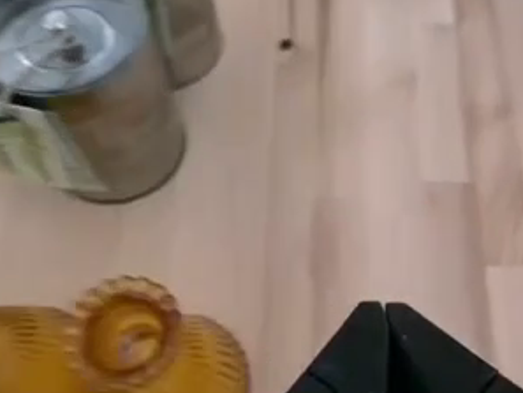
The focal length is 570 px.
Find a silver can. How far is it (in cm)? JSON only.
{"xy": [69, 60], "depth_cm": 23.7}
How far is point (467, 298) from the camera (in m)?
0.452
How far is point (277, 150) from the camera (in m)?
0.505
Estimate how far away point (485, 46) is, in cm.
57.7
